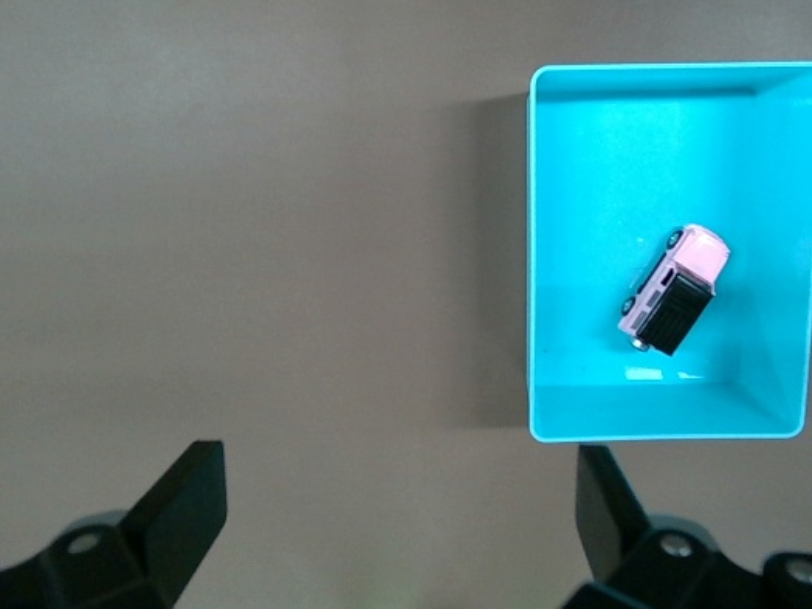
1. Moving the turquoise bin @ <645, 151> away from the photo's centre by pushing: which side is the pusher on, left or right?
Left
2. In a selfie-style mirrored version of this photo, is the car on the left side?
Yes
